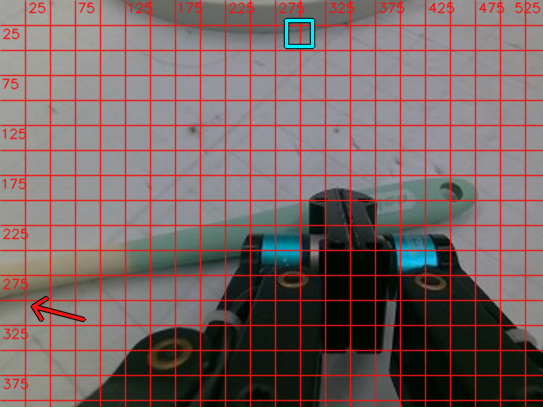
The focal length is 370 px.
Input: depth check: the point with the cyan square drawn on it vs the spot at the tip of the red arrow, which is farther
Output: The point with the cyan square drawn on it
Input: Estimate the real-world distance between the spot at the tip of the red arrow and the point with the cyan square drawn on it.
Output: ~14.2 centimetres
